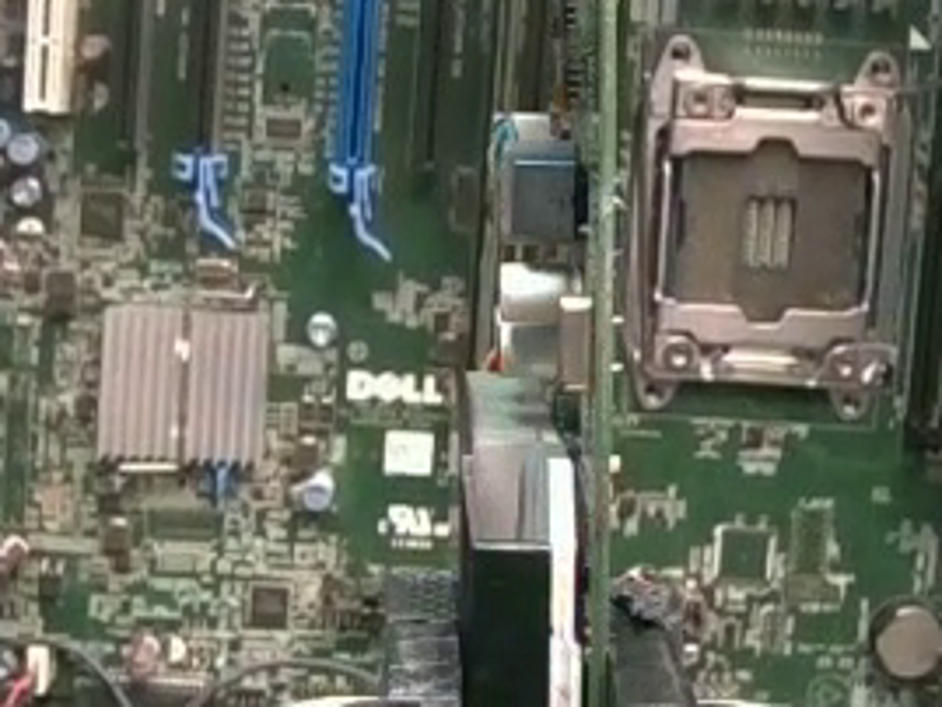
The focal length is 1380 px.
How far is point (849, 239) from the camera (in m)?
0.383
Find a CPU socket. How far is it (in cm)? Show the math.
Position in the image: (768, 246)
Endpoints: (757, 383), (777, 83)
Apparent span = √((777 − 757)² + (383 − 83)²) = 301 px
Real span ≈ 8.3 cm
Distance = focal length × real span ÷ apparent span = 1380 × 8.3 ÷ 301 = 38.1 cm
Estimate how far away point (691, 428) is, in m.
0.387
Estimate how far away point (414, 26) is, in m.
0.374
